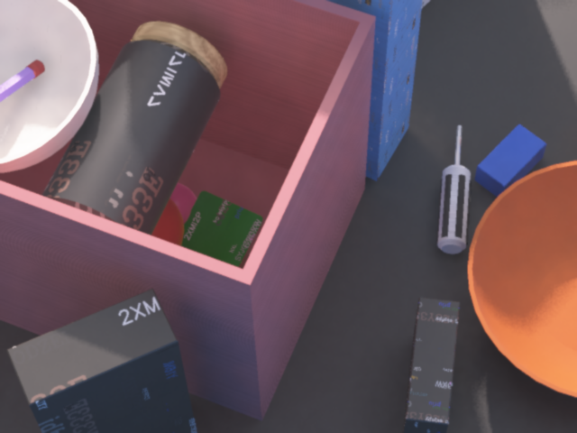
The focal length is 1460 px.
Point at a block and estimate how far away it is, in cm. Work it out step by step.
Position in the image: (510, 161)
Edges: (484, 187), (535, 136)
Span in the image = √((535 − 484)² + (187 − 136)²) = 72 px
Real span ≈ 5.5 cm
Distance = focal length × real span / span in the image = 1460 × 5.5 / 72 = 111.5 cm
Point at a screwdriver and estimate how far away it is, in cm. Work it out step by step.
Position in the image: (454, 205)
Edges: (440, 188), (470, 190)
Span in the image = √((470 − 440)² + (190 − 188)²) = 30 px
Real span ≈ 2.2 cm
Distance = focal length × real span / span in the image = 1460 × 2.2 / 30 = 107.1 cm
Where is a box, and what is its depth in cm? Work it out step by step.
Position in the image: (431, 366)
Edges: (410, 364), (452, 369)
Span in the image = √((452 − 410)² + (369 − 364)²) = 42 px
Real span ≈ 2.8 cm
Distance = focal length × real span / span in the image = 1460 × 2.8 / 42 = 97.3 cm
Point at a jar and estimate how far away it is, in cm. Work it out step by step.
Position in the image: (141, 127)
Edges: (93, 101), (192, 152)
Span in the image = √((192 − 93)² + (152 − 101)²) = 111 px
Real span ≈ 7.2 cm
Distance = focal length × real span / span in the image = 1460 × 7.2 / 111 = 94.7 cm
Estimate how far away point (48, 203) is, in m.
0.853
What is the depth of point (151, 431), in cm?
94.8
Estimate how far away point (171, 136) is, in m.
0.932
